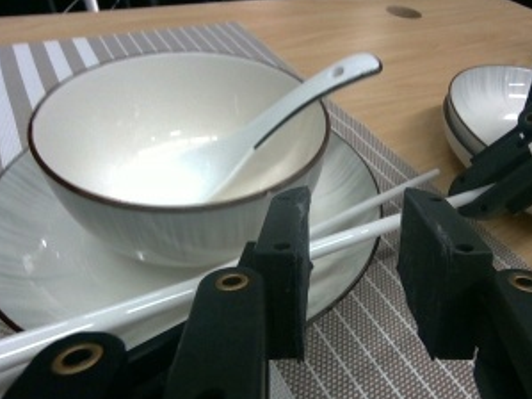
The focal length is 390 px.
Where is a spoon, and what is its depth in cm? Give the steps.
Location: (225, 155)
Endpoints: (207, 169), (358, 54)
Span in pixels = √((358 - 207)² + (169 - 54)²) = 190 px
True span ≈ 9.0 cm
Distance from the camera = focal length · true span / span in pixels = 390 · 9.0 / 190 = 18.5 cm
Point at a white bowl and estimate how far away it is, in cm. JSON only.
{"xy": [484, 111], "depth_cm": 31.2}
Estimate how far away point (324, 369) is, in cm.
16.4
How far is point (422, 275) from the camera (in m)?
0.084
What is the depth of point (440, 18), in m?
0.527
